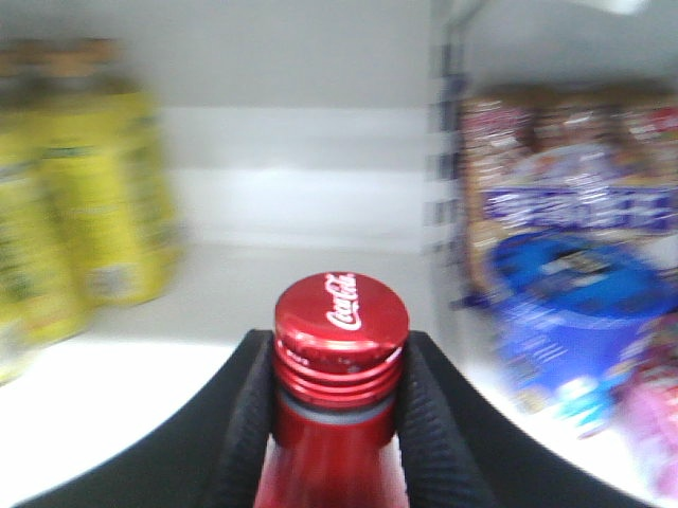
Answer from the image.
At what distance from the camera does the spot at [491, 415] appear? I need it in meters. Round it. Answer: It's roughly 0.08 m from the lens.
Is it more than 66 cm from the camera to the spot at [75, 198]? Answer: no
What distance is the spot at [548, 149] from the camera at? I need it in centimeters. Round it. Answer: Depth: 40 cm.
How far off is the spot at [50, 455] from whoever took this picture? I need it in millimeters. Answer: Estimated at 332 mm.
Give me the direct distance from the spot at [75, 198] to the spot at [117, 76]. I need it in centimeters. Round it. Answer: Just about 14 cm.
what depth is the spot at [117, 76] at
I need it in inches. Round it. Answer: Depth: 19 in.
